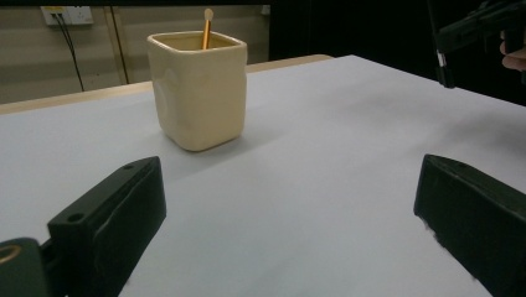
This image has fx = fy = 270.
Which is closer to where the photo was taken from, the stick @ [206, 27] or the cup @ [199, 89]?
Of the stick @ [206, 27] and the cup @ [199, 89], the lower depth value goes to the cup.
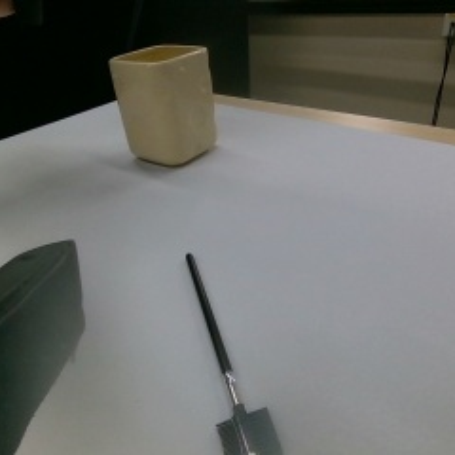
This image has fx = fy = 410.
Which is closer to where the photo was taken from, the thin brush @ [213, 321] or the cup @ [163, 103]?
Of the thin brush @ [213, 321] and the cup @ [163, 103], the lower depth value goes to the thin brush.
